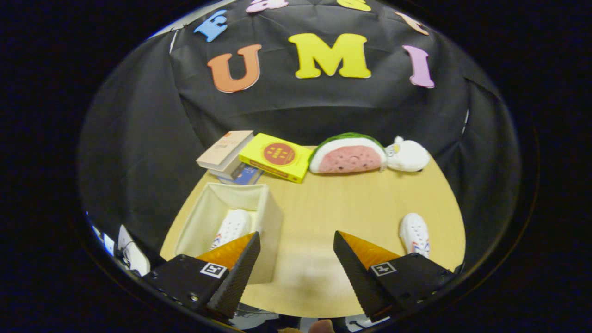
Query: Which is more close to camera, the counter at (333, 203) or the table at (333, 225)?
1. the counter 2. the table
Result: 2
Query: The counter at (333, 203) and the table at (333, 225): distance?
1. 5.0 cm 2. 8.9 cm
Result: 2
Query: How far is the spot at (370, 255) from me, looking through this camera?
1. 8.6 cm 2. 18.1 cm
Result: 1
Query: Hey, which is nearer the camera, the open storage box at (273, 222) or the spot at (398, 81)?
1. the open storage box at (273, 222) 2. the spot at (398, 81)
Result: 1
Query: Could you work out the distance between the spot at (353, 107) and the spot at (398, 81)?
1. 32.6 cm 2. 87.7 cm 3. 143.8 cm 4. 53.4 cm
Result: 1
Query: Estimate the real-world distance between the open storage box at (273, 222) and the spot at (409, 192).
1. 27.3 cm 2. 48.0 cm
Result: 2
